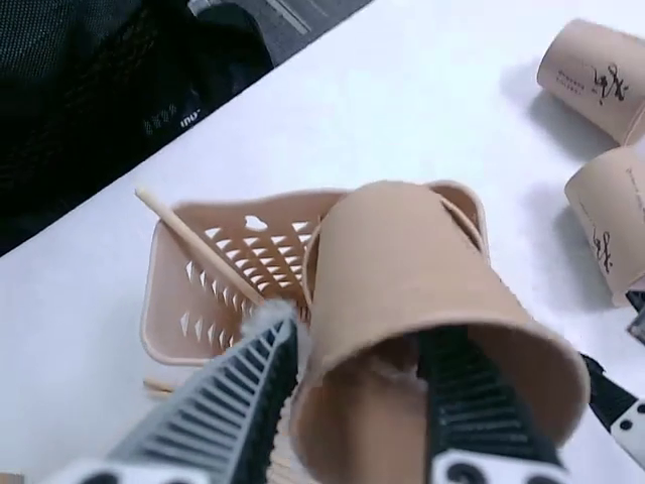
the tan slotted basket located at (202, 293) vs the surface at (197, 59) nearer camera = the tan slotted basket located at (202, 293)
